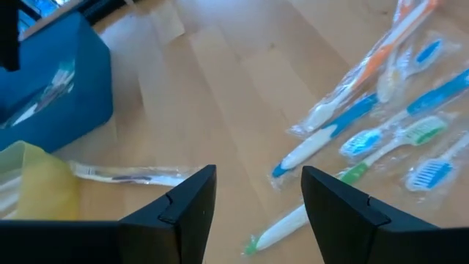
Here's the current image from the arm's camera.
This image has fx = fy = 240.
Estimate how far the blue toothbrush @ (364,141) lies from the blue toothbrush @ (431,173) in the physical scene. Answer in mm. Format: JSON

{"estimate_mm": 50}

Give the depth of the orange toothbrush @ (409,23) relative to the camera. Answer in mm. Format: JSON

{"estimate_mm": 231}

